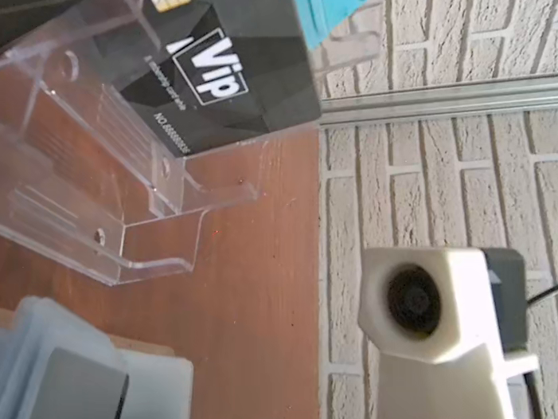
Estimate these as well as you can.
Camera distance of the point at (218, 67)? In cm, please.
14.7 centimeters.
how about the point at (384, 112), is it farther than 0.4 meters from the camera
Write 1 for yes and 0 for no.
1
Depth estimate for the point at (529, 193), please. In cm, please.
79.7 centimeters.
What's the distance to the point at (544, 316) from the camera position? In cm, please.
74.0 centimeters.
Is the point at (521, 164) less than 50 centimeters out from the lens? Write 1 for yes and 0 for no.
0
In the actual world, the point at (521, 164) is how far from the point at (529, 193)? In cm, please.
4.0 centimeters.
